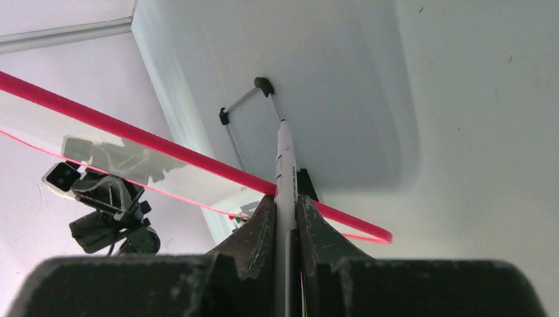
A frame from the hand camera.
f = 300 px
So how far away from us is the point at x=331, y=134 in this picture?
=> 24.0 centimetres
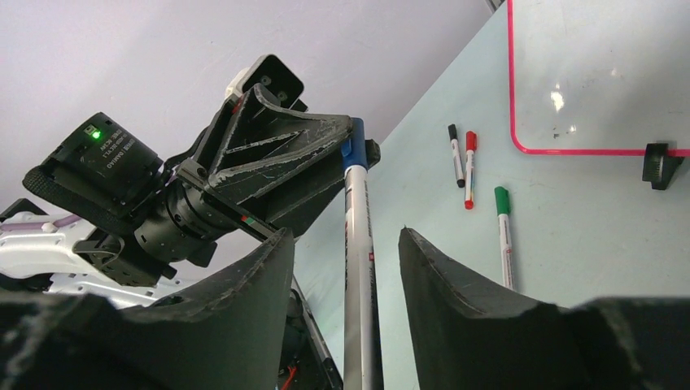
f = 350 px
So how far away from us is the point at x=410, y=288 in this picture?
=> 11.4 centimetres
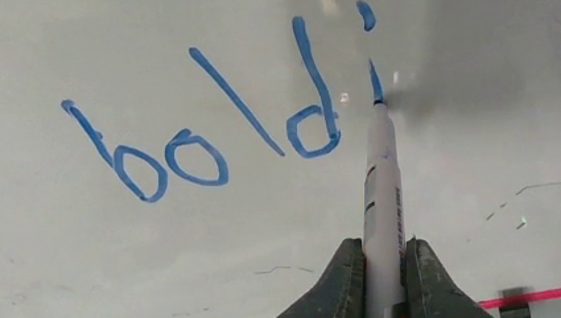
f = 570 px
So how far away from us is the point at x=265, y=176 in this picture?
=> 21.1 centimetres
